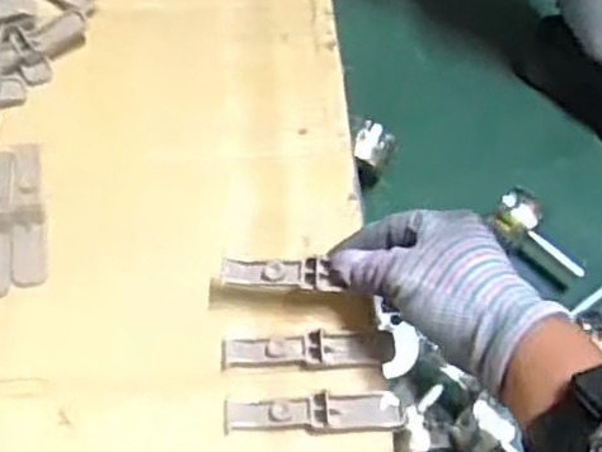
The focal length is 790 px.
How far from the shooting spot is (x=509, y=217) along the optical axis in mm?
783

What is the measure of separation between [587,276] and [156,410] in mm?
529

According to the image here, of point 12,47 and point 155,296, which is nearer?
point 155,296

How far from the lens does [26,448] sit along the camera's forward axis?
0.42 metres

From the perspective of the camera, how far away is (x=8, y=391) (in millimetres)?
437

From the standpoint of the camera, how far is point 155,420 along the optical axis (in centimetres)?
44.3

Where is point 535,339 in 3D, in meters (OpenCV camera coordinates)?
(0.106, 0.052, 0.363)

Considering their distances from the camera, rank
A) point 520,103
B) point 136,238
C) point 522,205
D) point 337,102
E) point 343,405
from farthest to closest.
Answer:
1. point 520,103
2. point 522,205
3. point 337,102
4. point 136,238
5. point 343,405

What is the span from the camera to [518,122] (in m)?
0.93

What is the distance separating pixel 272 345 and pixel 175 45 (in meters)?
0.25

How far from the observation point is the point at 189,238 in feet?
1.64

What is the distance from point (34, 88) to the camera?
540 mm

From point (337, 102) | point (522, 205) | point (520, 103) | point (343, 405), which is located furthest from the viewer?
point (520, 103)

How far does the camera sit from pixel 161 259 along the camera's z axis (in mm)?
491

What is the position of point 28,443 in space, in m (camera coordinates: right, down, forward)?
(-0.151, 0.121, 0.425)

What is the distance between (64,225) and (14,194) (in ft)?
0.12

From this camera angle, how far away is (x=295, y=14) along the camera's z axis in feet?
1.95

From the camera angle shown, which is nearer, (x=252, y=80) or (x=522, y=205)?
(x=252, y=80)

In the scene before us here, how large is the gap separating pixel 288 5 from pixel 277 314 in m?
0.25

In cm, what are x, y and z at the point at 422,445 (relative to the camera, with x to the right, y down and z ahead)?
(10.5, 19.0, 68.4)

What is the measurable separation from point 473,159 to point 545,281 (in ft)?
0.59

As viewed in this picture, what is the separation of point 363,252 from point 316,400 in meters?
0.09

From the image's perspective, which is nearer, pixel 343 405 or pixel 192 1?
pixel 343 405
